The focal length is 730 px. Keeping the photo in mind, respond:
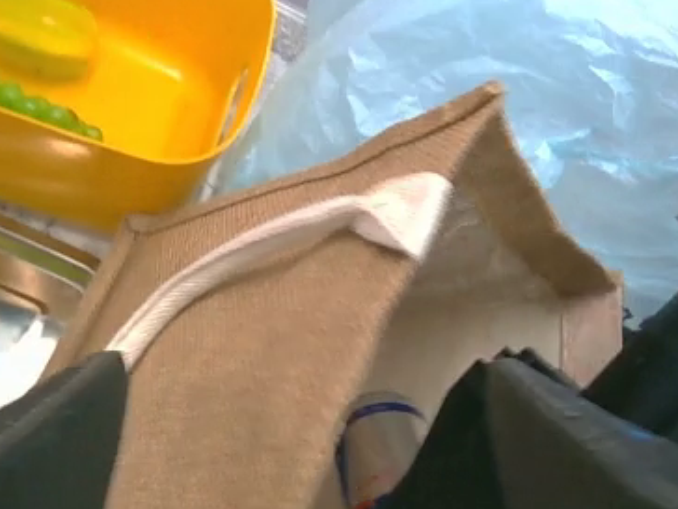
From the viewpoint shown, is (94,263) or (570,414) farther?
(94,263)

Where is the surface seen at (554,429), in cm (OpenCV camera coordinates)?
(3.2, 2.6, 10.7)

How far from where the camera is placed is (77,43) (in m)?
0.53

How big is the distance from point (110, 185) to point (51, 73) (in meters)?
0.16

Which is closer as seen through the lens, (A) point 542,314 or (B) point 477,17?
(A) point 542,314

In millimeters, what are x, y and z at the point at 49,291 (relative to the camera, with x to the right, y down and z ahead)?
(-189, 24, 469)

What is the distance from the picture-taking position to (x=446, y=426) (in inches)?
11.60

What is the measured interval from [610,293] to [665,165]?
7.4 cm

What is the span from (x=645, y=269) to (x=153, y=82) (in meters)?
0.39

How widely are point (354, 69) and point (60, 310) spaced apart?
0.24 metres

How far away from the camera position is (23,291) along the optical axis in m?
0.46

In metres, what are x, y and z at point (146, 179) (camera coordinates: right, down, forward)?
(-0.113, -0.043, 0.426)

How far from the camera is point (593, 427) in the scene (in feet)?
0.34

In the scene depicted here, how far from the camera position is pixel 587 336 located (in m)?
0.34

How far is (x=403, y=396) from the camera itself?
1.145 feet

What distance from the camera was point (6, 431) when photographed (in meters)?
0.10

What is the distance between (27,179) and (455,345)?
0.901ft

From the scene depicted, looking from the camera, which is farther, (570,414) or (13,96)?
(13,96)

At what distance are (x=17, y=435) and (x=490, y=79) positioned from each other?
1.134 ft

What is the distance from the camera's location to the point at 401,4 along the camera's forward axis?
0.43m

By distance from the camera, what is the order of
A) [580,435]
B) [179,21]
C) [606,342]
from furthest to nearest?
[179,21]
[606,342]
[580,435]

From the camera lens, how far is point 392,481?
0.33 m

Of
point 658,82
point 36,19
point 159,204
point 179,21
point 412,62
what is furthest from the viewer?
point 179,21
